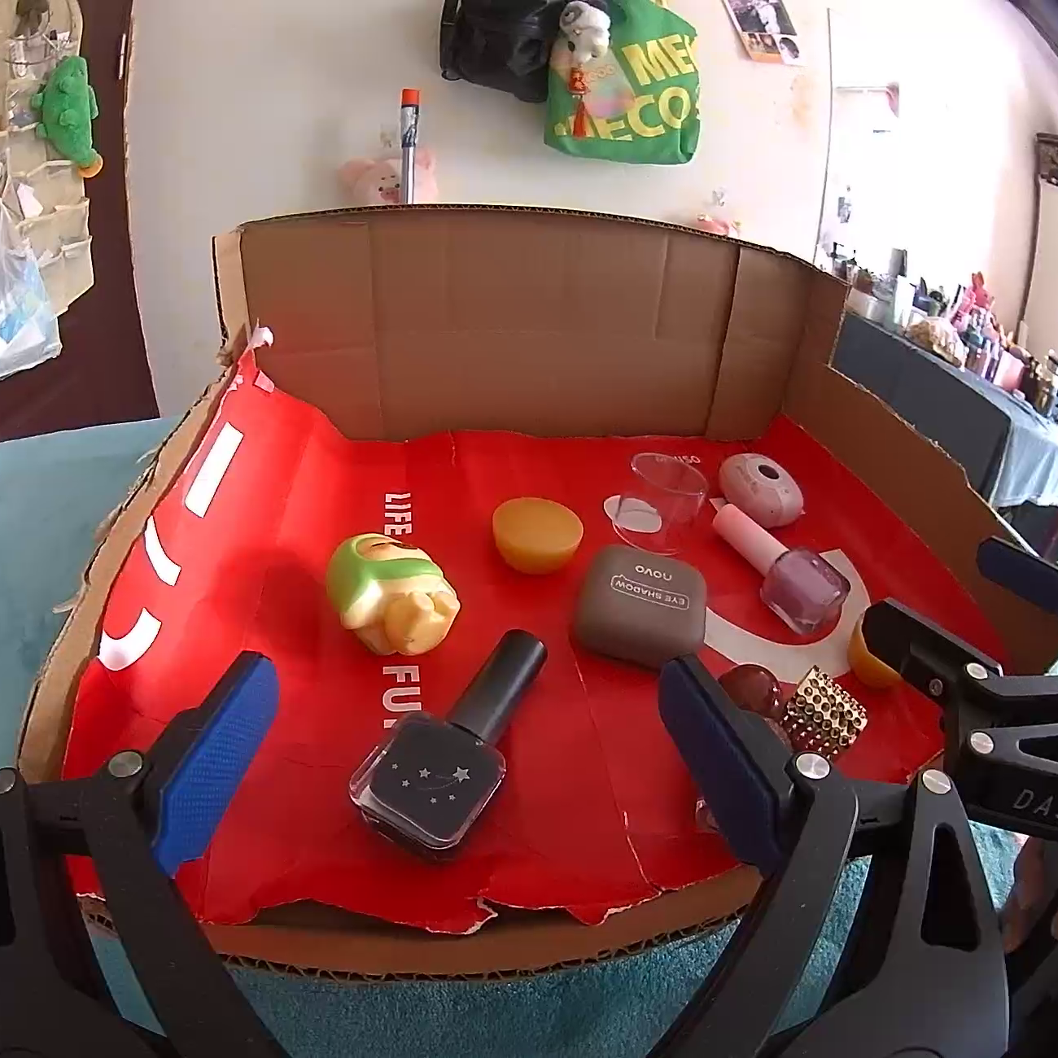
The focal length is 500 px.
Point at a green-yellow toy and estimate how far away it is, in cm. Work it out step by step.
Pixel: (386, 589)
Edge pixels: (336, 549), (443, 638)
Span in pixels = √((443 - 336)² + (638 - 549)²) = 139 px
Physical span ≈ 4.6 cm
Distance from the camera = focal length × physical span / span in pixels = 500 × 4.6 / 139 = 16.5 cm
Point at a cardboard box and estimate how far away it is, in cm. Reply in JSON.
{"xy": [413, 321], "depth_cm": 25.2}
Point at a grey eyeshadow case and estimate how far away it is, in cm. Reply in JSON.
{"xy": [639, 611], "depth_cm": 16.3}
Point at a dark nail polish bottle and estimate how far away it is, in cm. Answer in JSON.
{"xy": [421, 788], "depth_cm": 11.4}
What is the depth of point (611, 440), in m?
0.304
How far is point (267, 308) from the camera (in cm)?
23.7
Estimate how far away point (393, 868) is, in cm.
10.9
